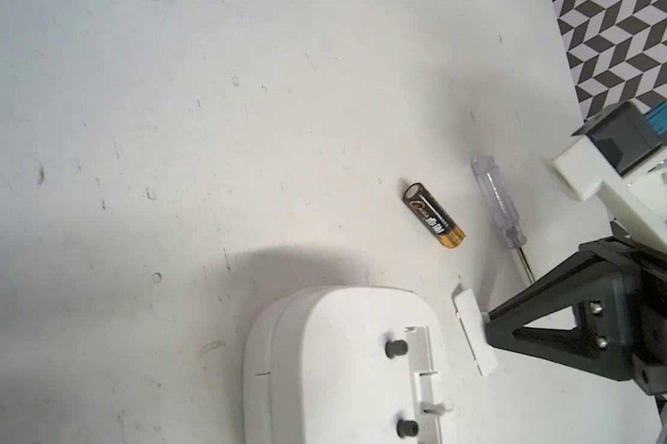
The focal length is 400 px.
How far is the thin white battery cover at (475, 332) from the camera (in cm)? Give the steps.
Real size ~ 6.2 cm
Edges: (459, 289), (491, 372)
Apparent size = sqrt((491 - 459)**2 + (372 - 289)**2) = 89 px
Depth = focal length * real size / apparent size = 400 * 6.2 / 89 = 27.9 cm
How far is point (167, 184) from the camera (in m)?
0.160
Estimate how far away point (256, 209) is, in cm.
18.6
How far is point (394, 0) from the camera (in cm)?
30.2
